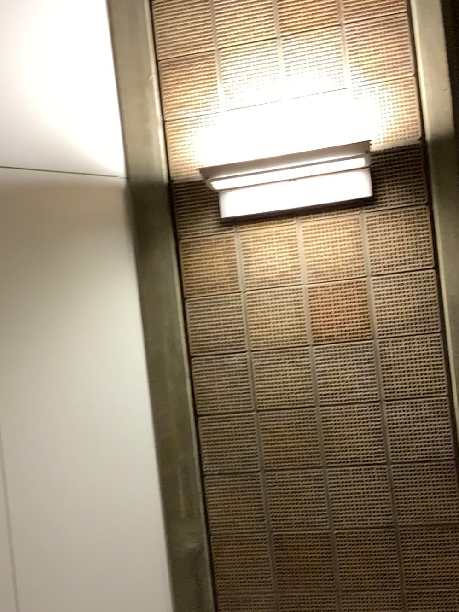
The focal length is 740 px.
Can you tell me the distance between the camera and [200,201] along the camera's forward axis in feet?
10.2

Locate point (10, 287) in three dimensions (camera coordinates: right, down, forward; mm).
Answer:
(-810, -68, 2706)

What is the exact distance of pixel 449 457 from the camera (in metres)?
2.92

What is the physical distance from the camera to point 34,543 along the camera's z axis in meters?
2.67

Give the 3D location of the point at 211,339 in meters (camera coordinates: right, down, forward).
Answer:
(-0.08, 0.14, 3.10)

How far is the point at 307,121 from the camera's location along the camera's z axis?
9.95ft

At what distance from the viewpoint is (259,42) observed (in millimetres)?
3066

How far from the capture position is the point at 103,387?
295 centimetres

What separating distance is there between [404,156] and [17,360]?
1.69 metres

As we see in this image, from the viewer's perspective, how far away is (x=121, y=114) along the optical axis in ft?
10.2

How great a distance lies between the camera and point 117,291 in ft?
9.96

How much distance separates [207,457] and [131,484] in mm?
339

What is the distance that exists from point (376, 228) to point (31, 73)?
148 centimetres

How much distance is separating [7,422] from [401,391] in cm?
153

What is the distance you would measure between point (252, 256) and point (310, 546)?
122 cm

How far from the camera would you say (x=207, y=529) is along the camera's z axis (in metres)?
3.09

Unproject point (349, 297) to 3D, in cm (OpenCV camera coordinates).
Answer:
(48, -3, 300)

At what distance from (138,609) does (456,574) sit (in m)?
1.29
